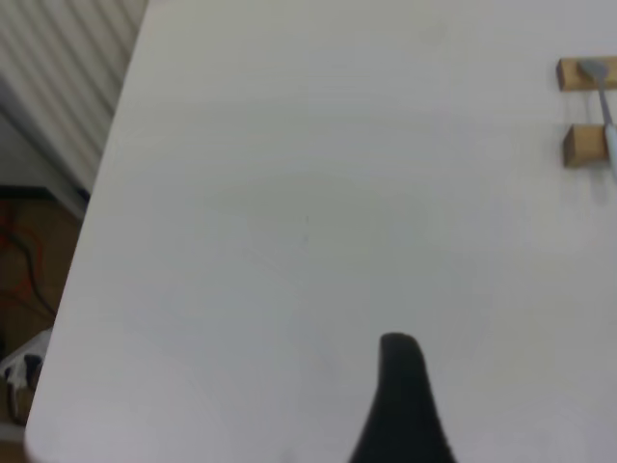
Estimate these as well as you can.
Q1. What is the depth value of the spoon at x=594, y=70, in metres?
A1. 0.556 m from the camera.

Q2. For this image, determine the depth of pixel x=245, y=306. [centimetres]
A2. The depth is 51.7 cm.

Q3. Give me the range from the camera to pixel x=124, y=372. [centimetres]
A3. Pixel x=124, y=372 sits about 50.5 cm away.

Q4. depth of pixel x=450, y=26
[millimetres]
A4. Somewhere near 617 mm.

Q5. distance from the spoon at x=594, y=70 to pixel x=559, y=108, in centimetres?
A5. They're about 4.5 cm apart.

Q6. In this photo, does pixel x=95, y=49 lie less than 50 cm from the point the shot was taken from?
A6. No.

